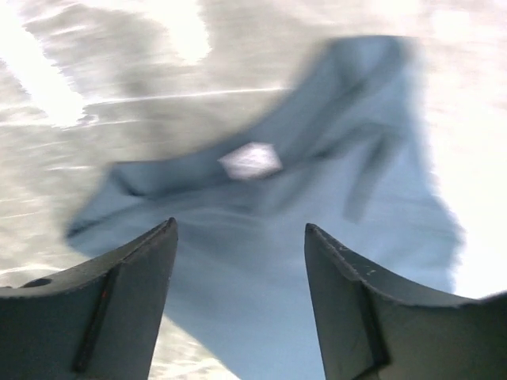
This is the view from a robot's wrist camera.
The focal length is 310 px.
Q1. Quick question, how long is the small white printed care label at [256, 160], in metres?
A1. That's around 0.035 m.

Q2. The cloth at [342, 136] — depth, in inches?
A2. Roughly 8.6 in.

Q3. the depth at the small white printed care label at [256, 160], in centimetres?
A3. I'd say 20.6 cm.

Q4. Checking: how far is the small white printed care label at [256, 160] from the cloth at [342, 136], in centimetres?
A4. roughly 6.5 cm

